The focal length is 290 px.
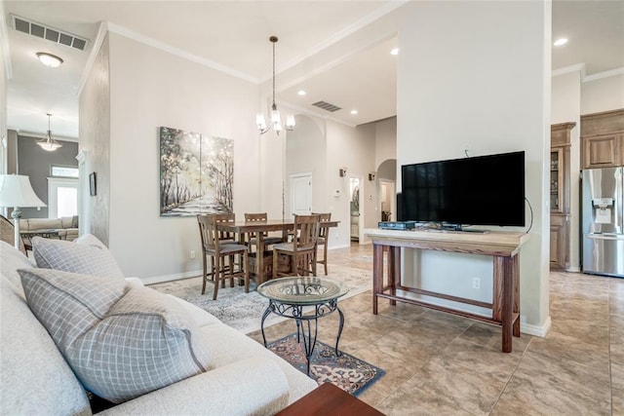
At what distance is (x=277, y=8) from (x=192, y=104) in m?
1.93

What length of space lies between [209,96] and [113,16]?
58.2 inches

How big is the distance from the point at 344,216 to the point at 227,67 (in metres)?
4.36

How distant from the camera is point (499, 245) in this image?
211 cm

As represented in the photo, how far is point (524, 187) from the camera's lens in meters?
2.29

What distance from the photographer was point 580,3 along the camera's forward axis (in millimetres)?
3246

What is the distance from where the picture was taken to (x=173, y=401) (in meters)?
0.67

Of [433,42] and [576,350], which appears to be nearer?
[576,350]

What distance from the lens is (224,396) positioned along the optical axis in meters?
0.72

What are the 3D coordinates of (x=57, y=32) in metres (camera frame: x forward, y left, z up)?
(3.91, 3.49, 2.40)

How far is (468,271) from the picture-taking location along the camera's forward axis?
2.74 meters

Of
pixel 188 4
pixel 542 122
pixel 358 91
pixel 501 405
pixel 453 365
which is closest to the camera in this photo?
pixel 501 405

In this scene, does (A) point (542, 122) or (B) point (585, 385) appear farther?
(A) point (542, 122)

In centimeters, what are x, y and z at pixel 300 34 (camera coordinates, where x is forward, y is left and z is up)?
(403, 16, 245)

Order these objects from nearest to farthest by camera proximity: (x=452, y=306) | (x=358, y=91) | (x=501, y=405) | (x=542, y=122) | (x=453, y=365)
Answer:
1. (x=501, y=405)
2. (x=453, y=365)
3. (x=542, y=122)
4. (x=452, y=306)
5. (x=358, y=91)

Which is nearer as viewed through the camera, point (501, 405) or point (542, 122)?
point (501, 405)

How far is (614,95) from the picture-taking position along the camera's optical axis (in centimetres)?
466

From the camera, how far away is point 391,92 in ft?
17.9

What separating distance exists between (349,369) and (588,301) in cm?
313

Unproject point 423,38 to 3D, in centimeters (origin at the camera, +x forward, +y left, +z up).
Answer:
(304, -119, 181)

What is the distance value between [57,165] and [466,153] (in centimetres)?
1132

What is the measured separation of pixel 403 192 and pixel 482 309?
1.33 m

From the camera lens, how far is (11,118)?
23.9 feet
